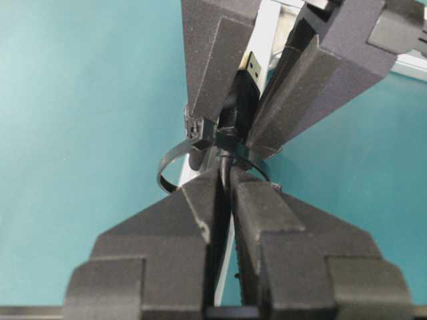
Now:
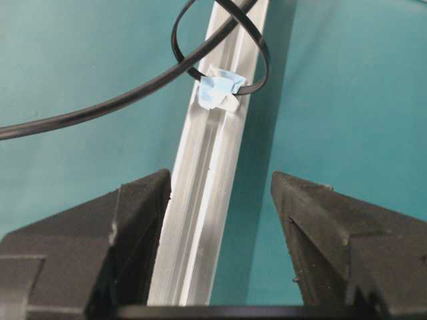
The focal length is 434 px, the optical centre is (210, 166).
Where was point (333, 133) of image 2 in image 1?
hidden
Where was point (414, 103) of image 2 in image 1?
[421, 200]
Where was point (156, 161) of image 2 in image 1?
hidden
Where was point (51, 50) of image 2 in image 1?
[14, 138]
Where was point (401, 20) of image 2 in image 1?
[406, 103]
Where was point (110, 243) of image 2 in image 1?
on the gripper
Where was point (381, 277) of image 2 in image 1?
on the gripper
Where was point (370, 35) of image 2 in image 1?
[373, 121]
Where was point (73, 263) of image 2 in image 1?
on the gripper
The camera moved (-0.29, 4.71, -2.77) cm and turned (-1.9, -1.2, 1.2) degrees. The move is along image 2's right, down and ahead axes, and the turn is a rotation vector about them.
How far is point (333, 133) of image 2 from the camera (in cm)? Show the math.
Same point in image 1: hidden, so can't triangulate
Depth ≈ 25.2 cm
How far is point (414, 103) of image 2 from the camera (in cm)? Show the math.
Same point in image 1: (421, 200)
Lens distortion: small
Without the rotation = (421, 200) rotated by (1.9, 1.2, -1.2) degrees = (432, 181)
Disparity in y = 181 - 103 = 78 px
Pixels from centre = 181 - 166 = 15 px
Depth = (focal length · move down - pixels from centre · move ahead) / disparity = (434 · 4.71 - 15 · (-2.77)) / 78 = (2044.14 - (-41.55)) / 78 = 2085.69 / 78 = 26.7 cm
